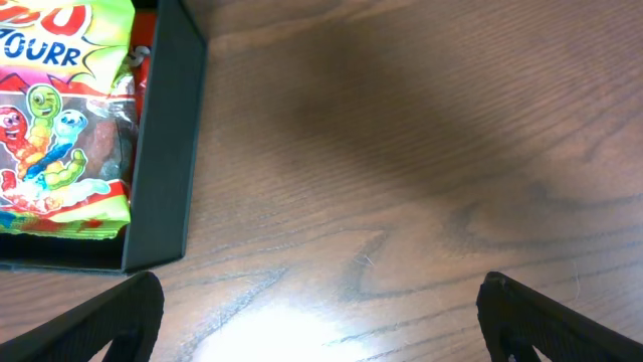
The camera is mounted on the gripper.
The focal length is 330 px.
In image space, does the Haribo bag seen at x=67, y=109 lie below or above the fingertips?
above

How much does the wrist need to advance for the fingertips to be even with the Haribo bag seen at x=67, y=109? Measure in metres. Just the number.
0.107

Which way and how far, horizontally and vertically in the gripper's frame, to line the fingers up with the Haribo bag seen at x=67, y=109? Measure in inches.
left 5.5, up 1.3

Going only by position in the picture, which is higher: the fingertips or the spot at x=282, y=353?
the fingertips

